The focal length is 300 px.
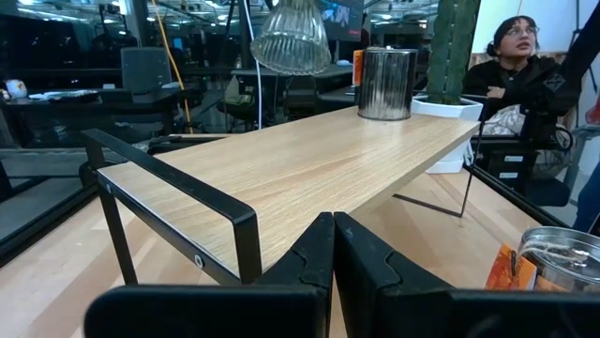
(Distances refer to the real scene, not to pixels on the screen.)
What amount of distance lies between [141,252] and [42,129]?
2583mm

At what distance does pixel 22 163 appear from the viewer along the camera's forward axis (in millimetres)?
2249

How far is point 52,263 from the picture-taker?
0.356 m

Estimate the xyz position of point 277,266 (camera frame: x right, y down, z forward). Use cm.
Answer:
(-0.5, 2.1, 6.7)

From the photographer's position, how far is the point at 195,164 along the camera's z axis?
0.247 metres

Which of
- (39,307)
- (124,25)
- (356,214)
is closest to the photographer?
(356,214)

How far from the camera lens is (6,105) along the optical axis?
62.90 inches

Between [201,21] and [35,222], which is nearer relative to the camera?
[35,222]

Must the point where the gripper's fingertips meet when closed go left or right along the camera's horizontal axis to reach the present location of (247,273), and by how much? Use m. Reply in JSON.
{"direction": "left", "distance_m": 0.033}

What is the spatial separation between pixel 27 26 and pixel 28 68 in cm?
31.3

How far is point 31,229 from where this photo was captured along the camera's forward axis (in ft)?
1.319

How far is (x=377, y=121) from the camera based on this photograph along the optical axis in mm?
401

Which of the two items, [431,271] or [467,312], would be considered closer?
[467,312]

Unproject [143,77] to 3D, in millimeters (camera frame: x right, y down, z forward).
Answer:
(-912, -541, 1732)

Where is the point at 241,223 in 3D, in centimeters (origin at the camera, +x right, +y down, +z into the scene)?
(-2.4, 2.0, 11.8)

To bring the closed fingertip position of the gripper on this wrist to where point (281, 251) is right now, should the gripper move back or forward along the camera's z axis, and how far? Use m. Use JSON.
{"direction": "forward", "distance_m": 0.033}

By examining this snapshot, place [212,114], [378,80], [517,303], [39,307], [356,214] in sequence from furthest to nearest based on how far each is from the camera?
1. [212,114]
2. [378,80]
3. [39,307]
4. [356,214]
5. [517,303]

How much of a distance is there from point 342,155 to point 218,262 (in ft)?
0.538

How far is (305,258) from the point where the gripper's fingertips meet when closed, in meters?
0.041

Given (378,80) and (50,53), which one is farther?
(50,53)

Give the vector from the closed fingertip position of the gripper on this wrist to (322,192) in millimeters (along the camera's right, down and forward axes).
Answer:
(3, -6, 93)

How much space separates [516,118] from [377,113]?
70.8 centimetres

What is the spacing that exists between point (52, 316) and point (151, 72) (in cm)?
177.8

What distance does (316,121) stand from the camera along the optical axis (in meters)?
0.397

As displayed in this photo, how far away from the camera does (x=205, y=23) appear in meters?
2.551

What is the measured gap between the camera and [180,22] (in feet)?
8.284

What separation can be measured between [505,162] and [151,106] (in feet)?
5.418
